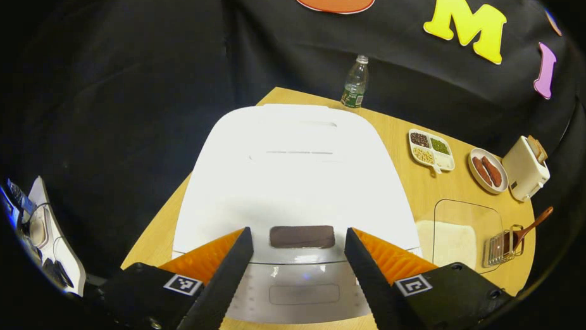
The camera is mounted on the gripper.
1. What is the distance between the camera and the point at 280,21? Answer in a sentence.
The image puts the point at 280,21 at a depth of 19.0 in.
2. What distance separates the point at 209,65 from the camera? Answer in a sentence.
The camera sees the point at 209,65 at a depth of 22.7 in.
3. Need depth of the point at 457,234 from the camera. Answer in a sentence.
Measured from the camera, the point at 457,234 is 10.9 in away.
